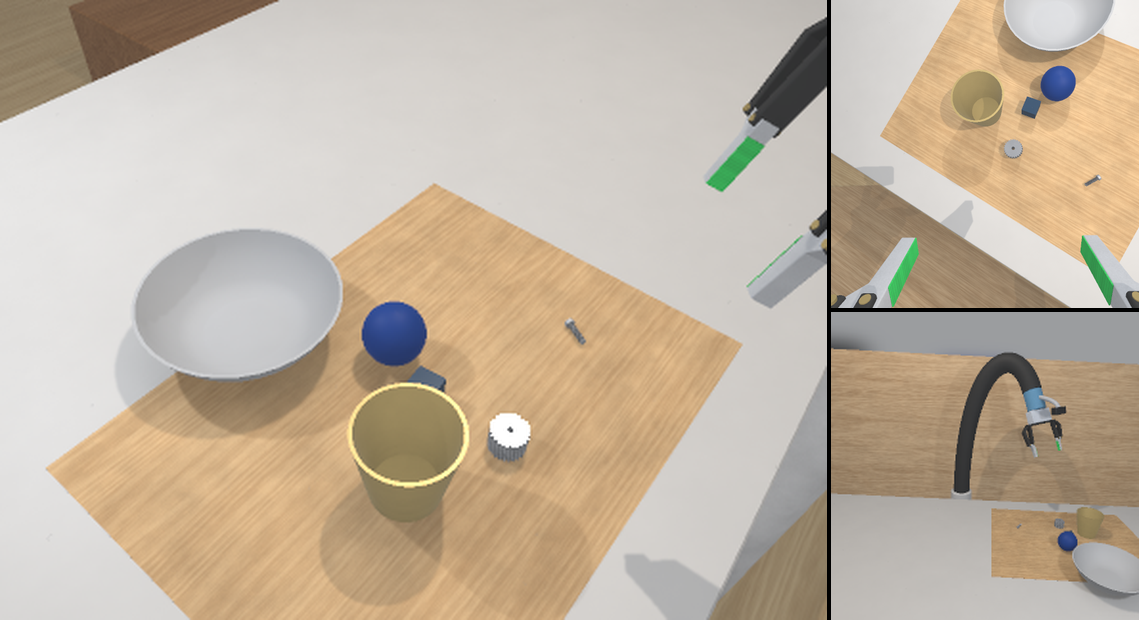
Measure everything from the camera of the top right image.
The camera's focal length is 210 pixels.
Between the bowl @ <1056, 21> and the ball @ <1058, 83>, what's closest to the camera? The ball.
between the bolt @ <1093, 180> and the cup @ <978, 97> which is further from camera The farther one is the cup.
Guess how far the gear @ <1013, 145> is from the lens. A rough figure will do. 36 cm.
Given the surface at <898, 160> and the surface at <1114, 189>, return the one farther from the camera. Farther: the surface at <898, 160>
Depth comparison between the block @ <1030, 107> and the surface at <888, 25>: which is farther? The surface at <888, 25> is further away.
What distance is the surface at <887, 57> from the camera at? A rough figure will do. The surface at <887, 57> sits about 45 cm away.
